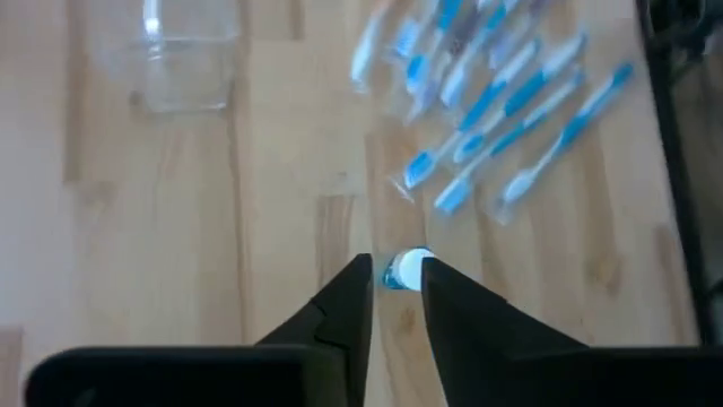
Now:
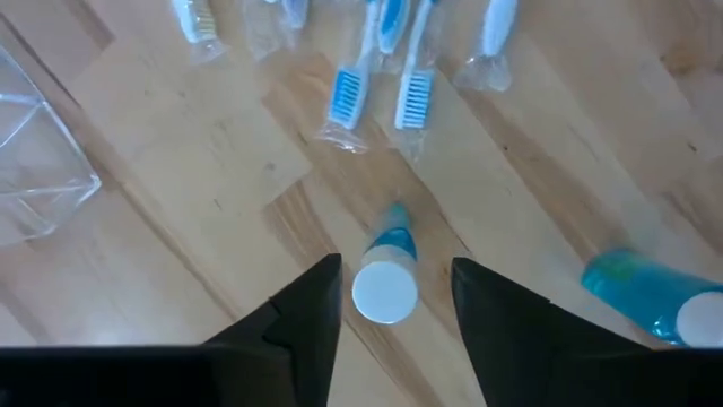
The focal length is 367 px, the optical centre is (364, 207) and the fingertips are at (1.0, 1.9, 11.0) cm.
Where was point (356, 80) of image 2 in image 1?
[429, 163]
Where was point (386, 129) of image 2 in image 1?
[426, 200]
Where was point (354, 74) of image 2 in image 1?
[430, 159]
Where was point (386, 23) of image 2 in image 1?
[466, 147]
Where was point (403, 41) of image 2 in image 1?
[466, 162]
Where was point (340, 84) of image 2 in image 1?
[421, 159]
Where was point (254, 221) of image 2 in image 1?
[308, 201]
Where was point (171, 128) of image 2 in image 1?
[299, 110]
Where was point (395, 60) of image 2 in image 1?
[456, 168]
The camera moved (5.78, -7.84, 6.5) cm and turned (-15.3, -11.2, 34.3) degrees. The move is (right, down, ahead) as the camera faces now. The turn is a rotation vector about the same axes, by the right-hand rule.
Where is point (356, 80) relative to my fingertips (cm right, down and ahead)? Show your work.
Same point in image 1: (429, 163)
Lens distortion: small
Corrected for the turn = (429, 163) rotated by (15.3, 11.2, -34.3) degrees = (438, 2)
Disparity in x = 438 - 356 = 82 px
Pixels from centre = 438 - 364 = 74 px
Depth = (focal length × move right - pixels from centre × move ahead) / disparity = (367 × 5.78 - 74 × 6.5) / 82 = (2121.26 - 481) / 82 = 1640.26 / 82 = 20.0 cm
Right of the camera = (x - centre x) × depth / focal length = (356 - 364) × 20.0 / 367 = -0.4 cm
Down from the camera = (y - centre y) × depth / focal length = (80 - 207) × 20.0 / 367 = -6.9 cm
Offset = (right, down, depth) - fingertips = (-0.4, -6.9, 20.0) - (1.0, 1.9, 11.0) = (-1.4, -8.8, 9.0) cm
If I closed now, would that point be between the fingertips? no
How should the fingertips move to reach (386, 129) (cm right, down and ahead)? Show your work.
Same point in image 1: (426, 200)
Lens distortion: small
Corrected for the turn = (426, 200) rotated by (15.3, 11.2, -34.3) degrees = (458, 41)
Disparity in y = 41 - 129 = -88 px
Pixels from centre = 41 - 207 = -166 px
Depth = (focal length × move down - pixels from centre × move ahead) / disparity = (367 × (-7.84) - (-166) × 6.5) / (-88) = (-2877.28 - (-1079)) / (-88) = -1798.28 / (-88) = 20.4 cm
Right of the camera = (x - centre x) × depth / focal length = (386 - 364) × 20.4 / 367 = 1.2 cm
Down from the camera = (y - centre y) × depth / focal length = (129 - 207) × 20.4 / 367 = -4.3 cm
Offset = (right, down, depth) - fingertips = (1.2, -4.3, 20.4) - (1.0, 1.9, 11.0) = (0.2, -6.2, 9.4) cm
If I closed now, would that point be between the fingertips? no
